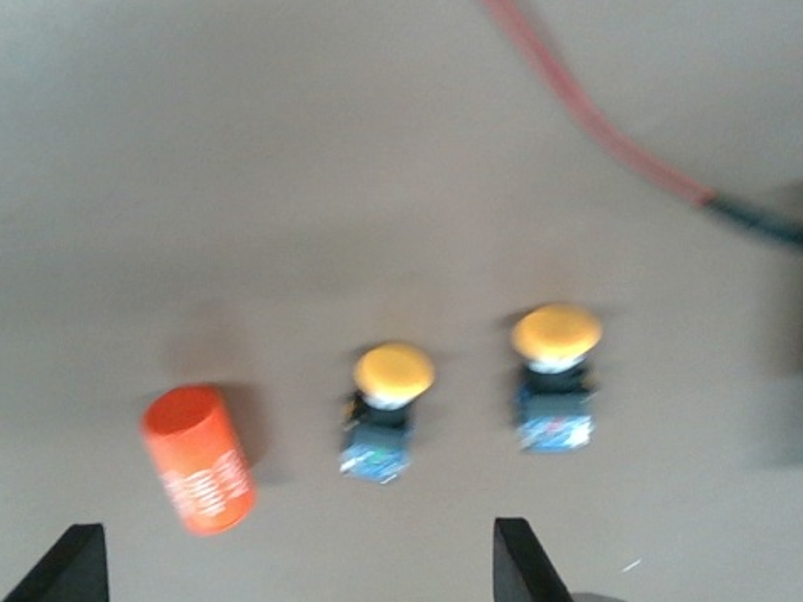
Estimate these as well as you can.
Operator: When passing the yellow button @ (555, 332) over to the orange cylinder @ (188, 432), does the object travel leftward in the photo?
Robot: yes
Operator: If you covered the half of the photo that does show the yellow button @ (555, 332), which half would stay visible, right or left?
Robot: left
Operator: Is the statement 'the orange cylinder @ (188, 432) is to the left of the gripper, as the camera sees it' false or true?
Robot: true
